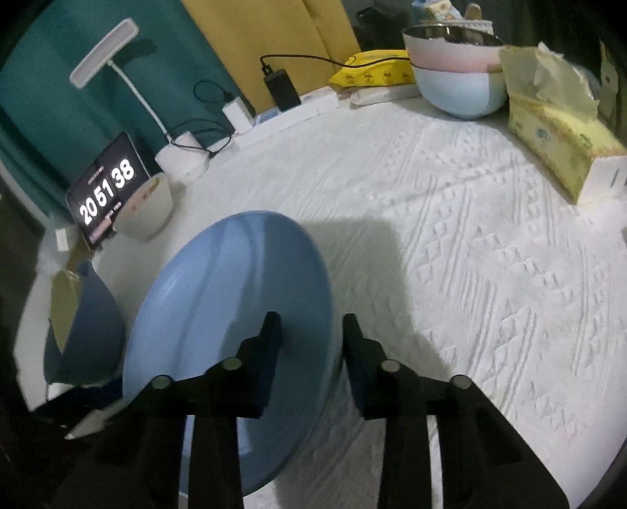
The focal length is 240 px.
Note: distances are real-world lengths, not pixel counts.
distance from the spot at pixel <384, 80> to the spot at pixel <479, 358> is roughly 13.9 inches
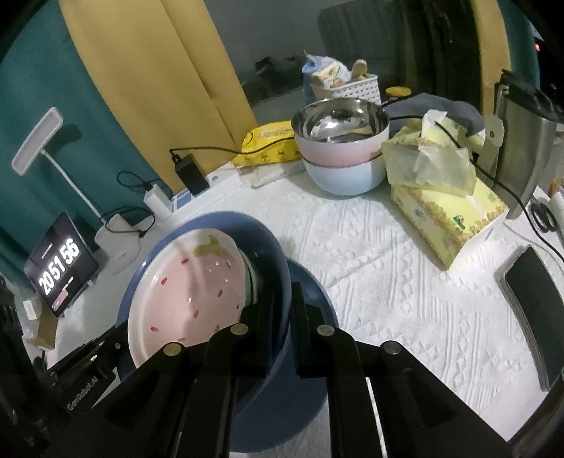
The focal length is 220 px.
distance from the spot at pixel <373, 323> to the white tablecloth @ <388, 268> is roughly 2.3 inches
